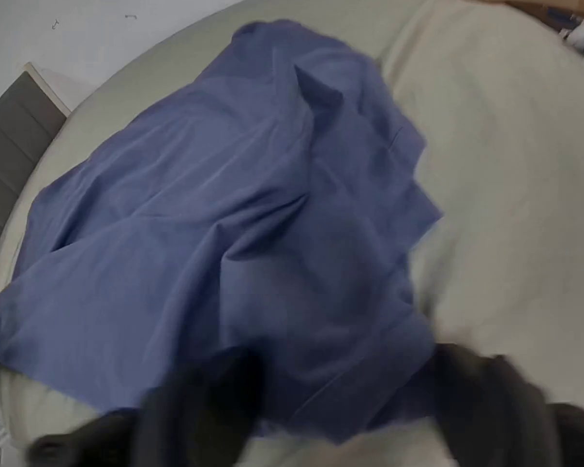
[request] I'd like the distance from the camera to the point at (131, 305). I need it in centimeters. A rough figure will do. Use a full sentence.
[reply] From where the picture was taken, the point at (131, 305) is about 17 centimeters away.
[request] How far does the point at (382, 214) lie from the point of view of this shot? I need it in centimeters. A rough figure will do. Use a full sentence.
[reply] The estimated depth of the point at (382, 214) from the camera is 14 centimeters.
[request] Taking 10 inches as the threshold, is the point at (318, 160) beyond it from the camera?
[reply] No.
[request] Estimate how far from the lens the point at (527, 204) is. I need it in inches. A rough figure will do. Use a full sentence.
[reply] The distance between the lens and the point at (527, 204) is 4 inches.
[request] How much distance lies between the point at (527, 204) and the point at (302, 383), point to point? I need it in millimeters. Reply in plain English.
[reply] Straight-line distance, the point at (527, 204) to the point at (302, 383): 145 millimeters.
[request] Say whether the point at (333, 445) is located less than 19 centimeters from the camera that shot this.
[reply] Yes.
